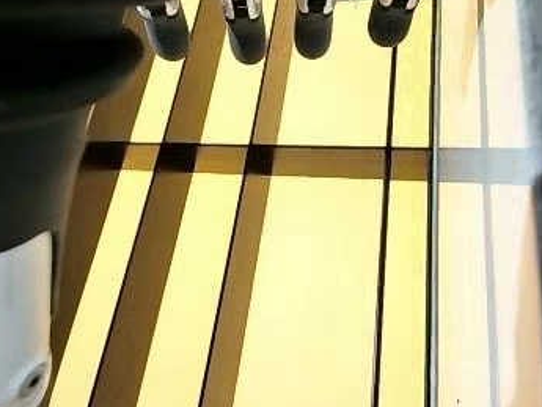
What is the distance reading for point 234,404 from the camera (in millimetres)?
756

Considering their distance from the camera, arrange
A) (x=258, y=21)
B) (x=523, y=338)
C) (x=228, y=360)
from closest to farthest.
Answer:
(x=523, y=338)
(x=258, y=21)
(x=228, y=360)

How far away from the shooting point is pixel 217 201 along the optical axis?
0.867 meters

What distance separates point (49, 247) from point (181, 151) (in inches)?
32.50

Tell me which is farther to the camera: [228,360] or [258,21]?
[228,360]

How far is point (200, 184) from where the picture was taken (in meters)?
0.877

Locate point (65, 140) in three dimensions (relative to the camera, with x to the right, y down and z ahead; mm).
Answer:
(-27, -8, 64)

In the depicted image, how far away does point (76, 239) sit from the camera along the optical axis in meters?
0.906

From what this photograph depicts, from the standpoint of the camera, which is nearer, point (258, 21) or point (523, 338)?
point (523, 338)

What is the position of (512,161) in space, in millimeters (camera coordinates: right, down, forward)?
(33, -6, 67)

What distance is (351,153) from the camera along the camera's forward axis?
2.674 feet

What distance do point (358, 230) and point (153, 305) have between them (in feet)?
1.185

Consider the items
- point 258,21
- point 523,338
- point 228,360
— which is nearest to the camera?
point 523,338

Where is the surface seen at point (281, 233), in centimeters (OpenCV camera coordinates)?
(1.8, 5.0, 83.4)

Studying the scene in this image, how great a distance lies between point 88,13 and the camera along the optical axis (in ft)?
0.188

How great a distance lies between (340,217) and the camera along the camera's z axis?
0.821m

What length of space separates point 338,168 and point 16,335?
2.584 ft

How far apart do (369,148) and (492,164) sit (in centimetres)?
73.7

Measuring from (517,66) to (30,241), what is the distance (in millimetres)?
70

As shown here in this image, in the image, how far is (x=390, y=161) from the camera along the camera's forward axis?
80.9 cm

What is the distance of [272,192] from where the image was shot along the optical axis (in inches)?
33.83

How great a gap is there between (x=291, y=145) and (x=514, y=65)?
2.531ft
